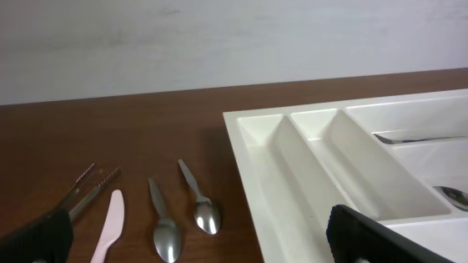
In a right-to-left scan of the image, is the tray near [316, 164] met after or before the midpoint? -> Before.
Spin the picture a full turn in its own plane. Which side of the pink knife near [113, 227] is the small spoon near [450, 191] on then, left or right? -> Right.
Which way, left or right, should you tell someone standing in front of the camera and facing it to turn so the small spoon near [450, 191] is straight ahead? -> Left.
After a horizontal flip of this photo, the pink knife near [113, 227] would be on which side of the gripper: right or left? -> Right.
